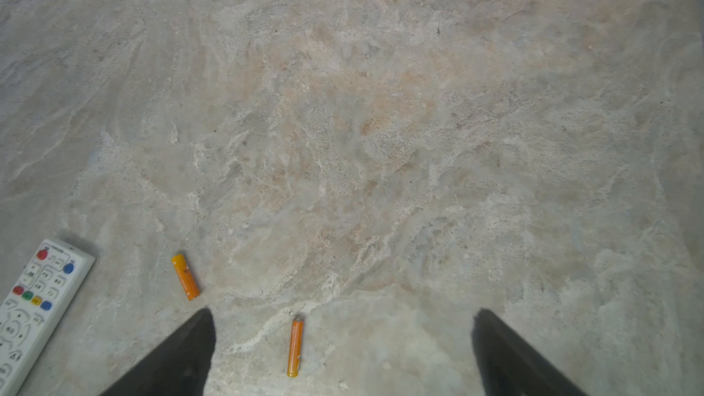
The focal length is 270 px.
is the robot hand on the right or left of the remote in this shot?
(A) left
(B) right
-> B
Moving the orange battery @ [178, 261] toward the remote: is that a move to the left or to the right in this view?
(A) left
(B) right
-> A
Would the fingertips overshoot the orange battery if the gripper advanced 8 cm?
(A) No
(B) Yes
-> A
